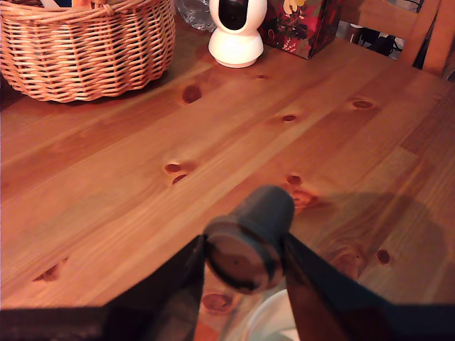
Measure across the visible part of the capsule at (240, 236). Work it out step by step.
Physical size ≈ 3.0 cm
Opposite edges: (204, 229), (281, 244)
Size in the image = √((281 − 204)² + (244 − 229)²) = 78 px
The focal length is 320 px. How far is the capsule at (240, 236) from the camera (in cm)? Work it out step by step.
Depth = focal length × physical size / size in the image = 320 × 3.0 / 78 = 12.3 cm
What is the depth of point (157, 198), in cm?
31.1
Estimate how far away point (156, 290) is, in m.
0.088
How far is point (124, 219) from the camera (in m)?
0.293
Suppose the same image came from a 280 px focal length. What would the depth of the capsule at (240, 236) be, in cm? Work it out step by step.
Depth = focal length × physical size / size in the image = 280 × 3.0 / 78 = 10.8 cm
